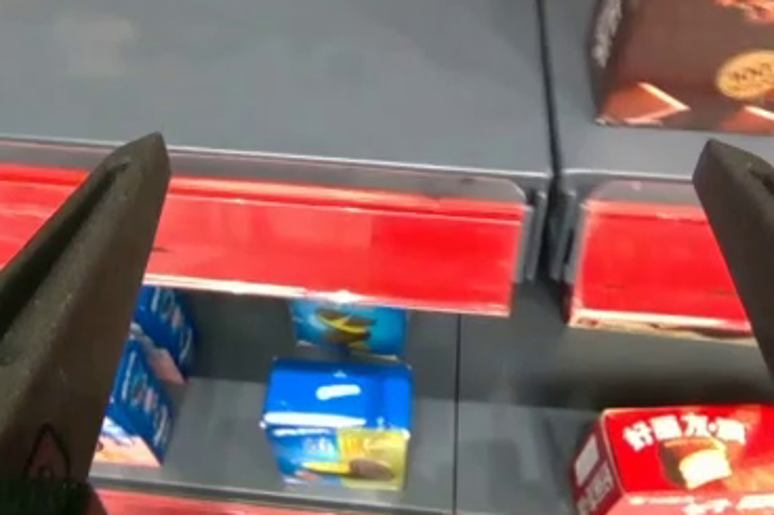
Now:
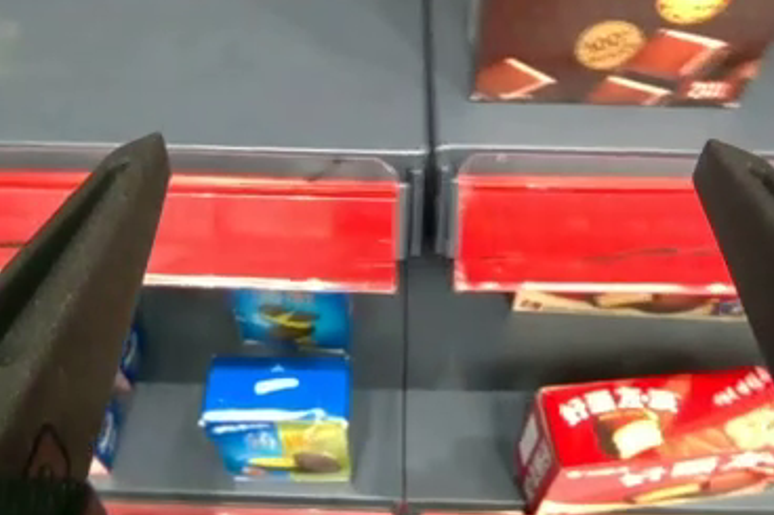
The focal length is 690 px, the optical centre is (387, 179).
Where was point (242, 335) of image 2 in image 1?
[297, 336]
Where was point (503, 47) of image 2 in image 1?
[639, 71]
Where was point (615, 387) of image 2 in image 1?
[681, 414]
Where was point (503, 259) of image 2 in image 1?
[624, 288]
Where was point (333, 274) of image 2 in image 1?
[443, 294]
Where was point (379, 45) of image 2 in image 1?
[496, 60]
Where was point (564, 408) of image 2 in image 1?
[629, 432]
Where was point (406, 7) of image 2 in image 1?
[522, 22]
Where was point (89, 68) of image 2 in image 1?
[203, 71]
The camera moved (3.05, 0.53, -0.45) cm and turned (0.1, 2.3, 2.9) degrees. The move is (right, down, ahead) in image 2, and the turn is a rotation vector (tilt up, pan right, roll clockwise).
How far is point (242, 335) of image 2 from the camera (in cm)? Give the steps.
In image 1: (297, 336)
Lens distortion: small
Corrected for the turn = (297, 336) rotated by (-0.1, -2.3, -2.9) degrees = (277, 343)
Parallax in x = 277 - 242 = 35 px
Pixels from centre = 277 - 387 = -110 px
Depth = (focal length * move right - pixels from centre * move ahead) / parallax = (690 * 3.05 - (-110) * (-0.45)) / 35 = (2104.5 - 49.5) / 35 = 2055 / 35 = 58.7 cm
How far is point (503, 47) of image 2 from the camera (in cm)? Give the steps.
In image 1: (639, 71)
Lens distortion: small
Corrected for the turn = (639, 71) rotated by (-0.1, -2.3, -2.9) degrees = (602, 62)
Parallax in x = 602 - 503 = 99 px
Pixels from centre = 602 - 387 = 215 px
Depth = (focal length * move right - pixels from centre * move ahead) / parallax = (690 * 3.05 - 215 * (-0.45)) / 99 = (2104.5 - (-96.75)) / 99 = 2201.25 / 99 = 22.2 cm
